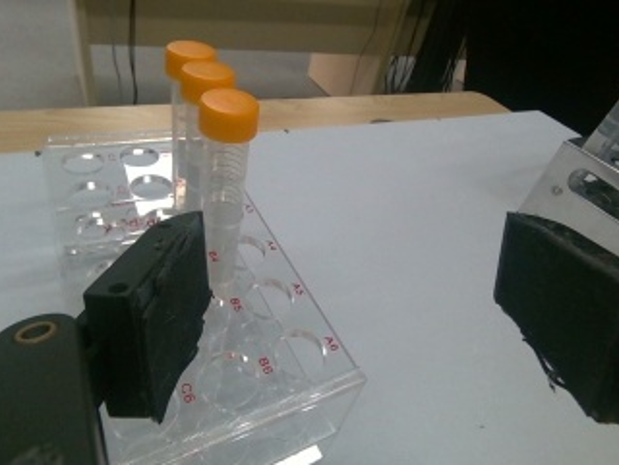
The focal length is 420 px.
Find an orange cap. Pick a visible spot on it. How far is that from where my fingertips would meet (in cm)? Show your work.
Where the fingertips would meet: at (347, 256), depth ~ 11.2 cm
Orange cap: at (229, 105), depth ~ 14.2 cm
Ahead = object depth - fingertip depth = 14.2 - 11.2 = 3.0 cm
Right of the fingertips ~ -3.7 cm
Down from the fingertips ~ -4.9 cm
Straight-line distance = sqrt(ahead**2 + right**2 + down**2) = sqrt(3.0**2 + (-3.7)**2 + (-4.9)**2) = 6.8 cm
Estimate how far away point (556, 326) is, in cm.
8.2
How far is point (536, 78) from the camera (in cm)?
117.9
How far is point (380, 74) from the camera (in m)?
1.776
